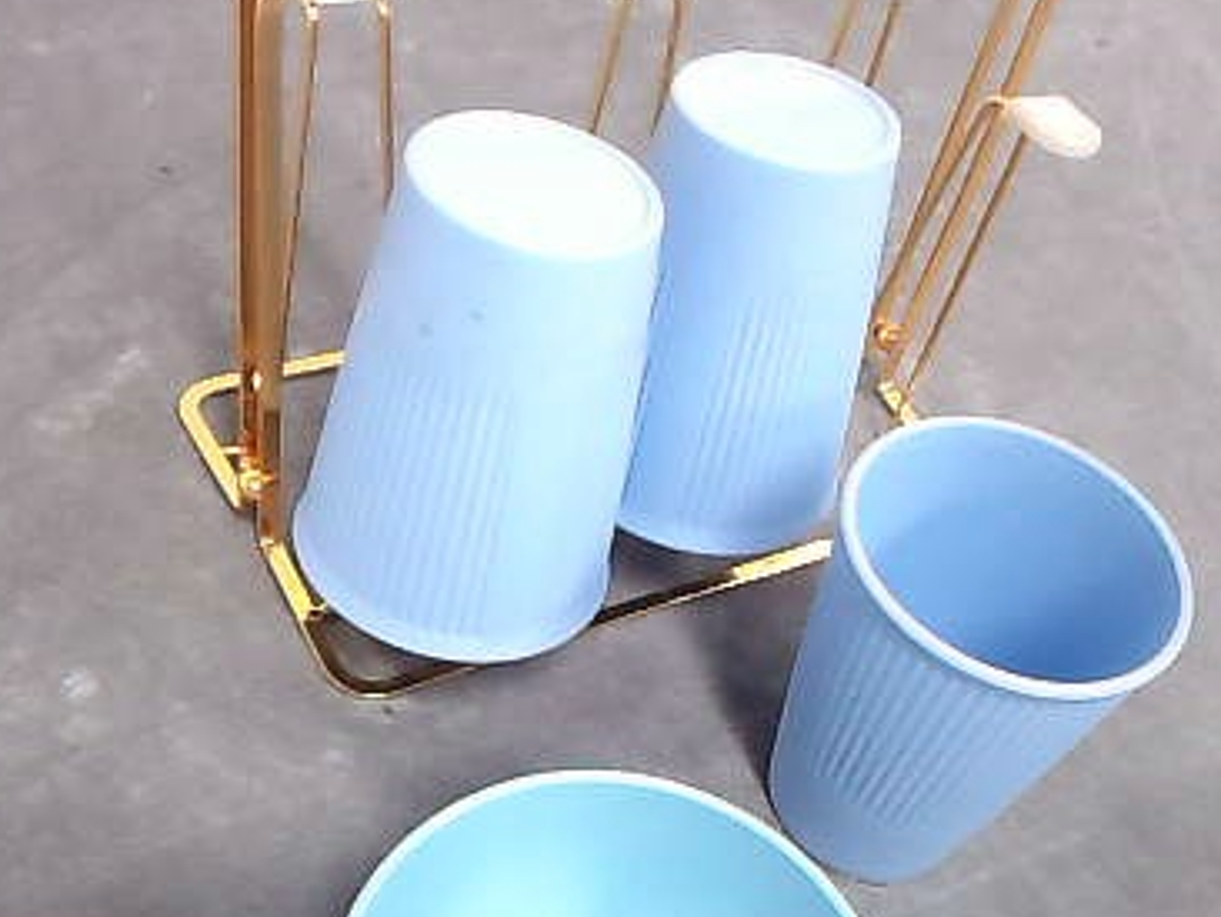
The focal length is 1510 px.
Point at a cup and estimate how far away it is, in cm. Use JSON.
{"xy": [982, 671], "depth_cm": 32.2}
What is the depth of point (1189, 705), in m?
0.48
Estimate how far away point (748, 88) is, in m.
0.36
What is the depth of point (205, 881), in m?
0.37
